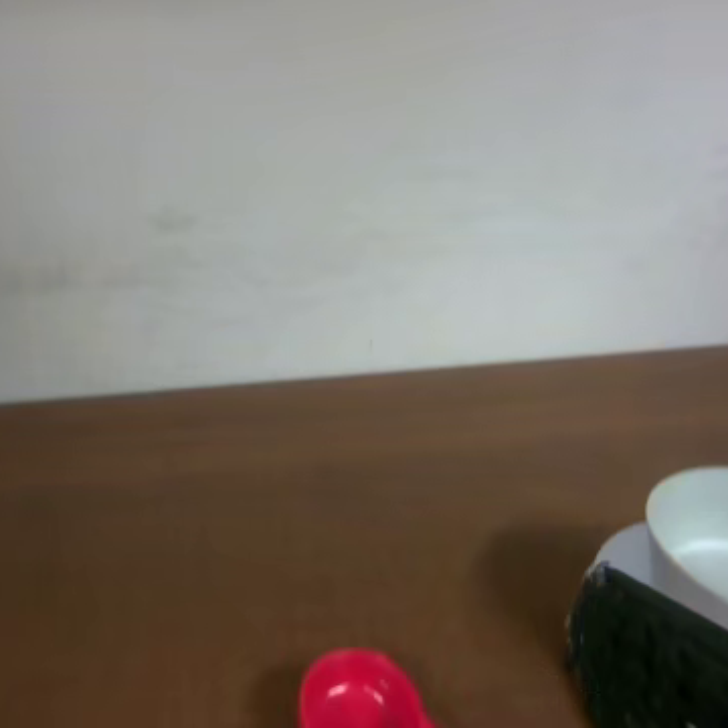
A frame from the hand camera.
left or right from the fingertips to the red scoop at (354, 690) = Right.
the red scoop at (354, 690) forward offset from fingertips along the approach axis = 15.6 cm.
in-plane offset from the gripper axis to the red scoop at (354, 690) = Right 3.9 cm and down 22.4 cm.
